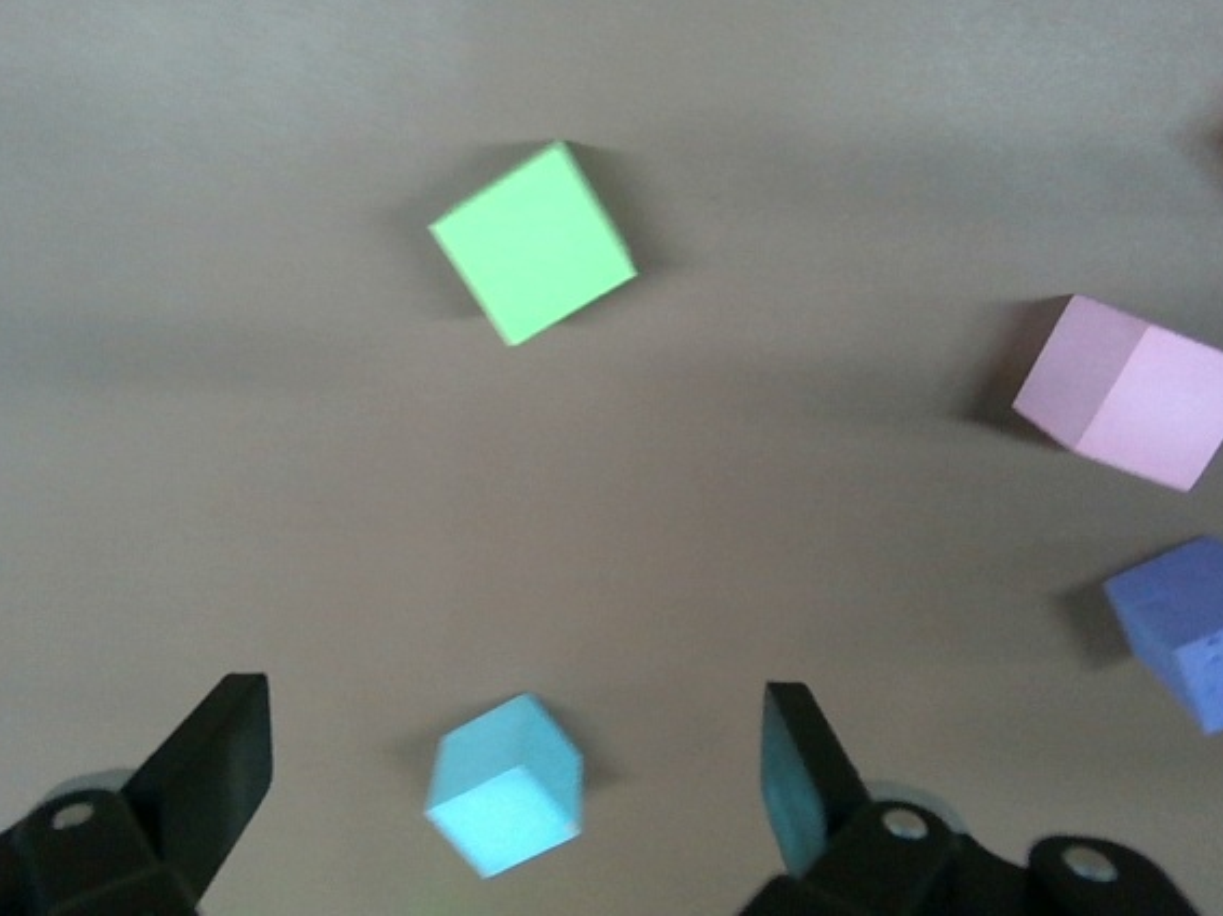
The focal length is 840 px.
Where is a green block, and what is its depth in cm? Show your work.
Position in the image: (532, 245)
Edges: (469, 287), (599, 206)
Size in pixels = sqrt((599 - 469)**2 + (287 - 206)**2) = 153 px
Physical size ~ 6.3 cm
Depth = focal length * physical size / size in pixels = 840 * 6.3 / 153 = 34.6 cm
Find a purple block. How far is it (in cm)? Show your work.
Position in the image: (1141, 398)
Edges: (1108, 463), (1162, 328)
Size in pixels = sqrt((1162 - 1108)**2 + (463 - 328)**2) = 145 px
Physical size ~ 6.2 cm
Depth = focal length * physical size / size in pixels = 840 * 6.2 / 145 = 35.9 cm
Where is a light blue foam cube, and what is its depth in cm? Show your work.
Position in the image: (504, 802)
Edges: (436, 825), (575, 750)
Size in pixels = sqrt((575 - 436)**2 + (825 - 750)**2) = 158 px
Physical size ~ 9.0 cm
Depth = focal length * physical size / size in pixels = 840 * 9.0 / 158 = 47.8 cm
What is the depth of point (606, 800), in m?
0.523
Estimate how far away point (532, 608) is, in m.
0.475
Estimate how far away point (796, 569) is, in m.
0.463
